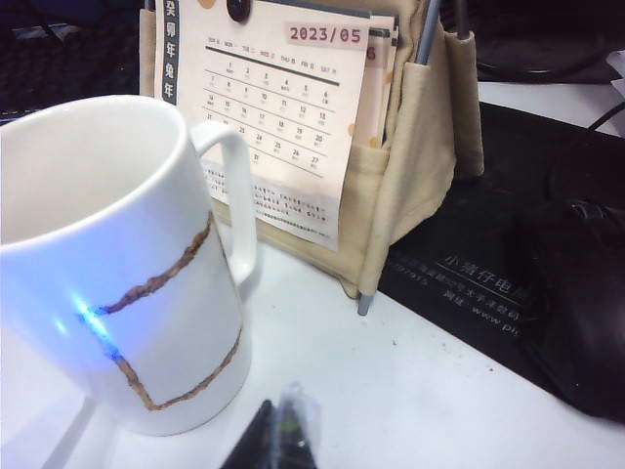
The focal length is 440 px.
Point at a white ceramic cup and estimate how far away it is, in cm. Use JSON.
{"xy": [118, 285], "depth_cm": 12.8}
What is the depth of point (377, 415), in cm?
18.9
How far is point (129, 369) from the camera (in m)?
0.152
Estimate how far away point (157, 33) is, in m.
0.275
